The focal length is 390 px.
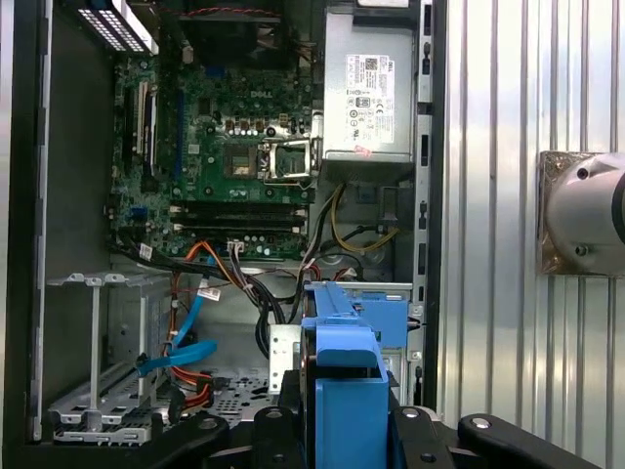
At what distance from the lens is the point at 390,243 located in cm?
47.6

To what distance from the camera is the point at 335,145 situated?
1.099 ft

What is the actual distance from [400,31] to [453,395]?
0.432 meters

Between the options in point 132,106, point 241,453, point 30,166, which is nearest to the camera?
point 241,453

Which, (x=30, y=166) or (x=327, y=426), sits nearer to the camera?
(x=327, y=426)

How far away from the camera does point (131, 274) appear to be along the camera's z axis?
395mm

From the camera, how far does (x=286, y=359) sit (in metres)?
0.331

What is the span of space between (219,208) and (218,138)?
0.087 metres

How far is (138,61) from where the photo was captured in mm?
473

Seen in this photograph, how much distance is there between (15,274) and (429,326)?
34.6cm

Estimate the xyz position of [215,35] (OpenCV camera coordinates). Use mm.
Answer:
(-89, -191, 362)

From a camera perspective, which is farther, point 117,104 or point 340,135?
point 117,104

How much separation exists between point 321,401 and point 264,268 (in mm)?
379

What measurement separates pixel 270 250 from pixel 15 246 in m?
0.249

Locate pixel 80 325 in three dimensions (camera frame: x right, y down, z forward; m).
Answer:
(-0.247, 0.093, 0.413)

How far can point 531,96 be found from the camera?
501mm

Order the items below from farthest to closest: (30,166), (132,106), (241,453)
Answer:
(132,106)
(30,166)
(241,453)

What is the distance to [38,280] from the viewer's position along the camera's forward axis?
0.321m

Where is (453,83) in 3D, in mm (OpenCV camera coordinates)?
(186, -202, 500)

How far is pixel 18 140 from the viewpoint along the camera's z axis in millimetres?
315

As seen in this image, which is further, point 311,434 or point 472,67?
point 472,67

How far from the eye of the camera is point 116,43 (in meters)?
0.444

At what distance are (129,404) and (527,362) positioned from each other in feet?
1.552
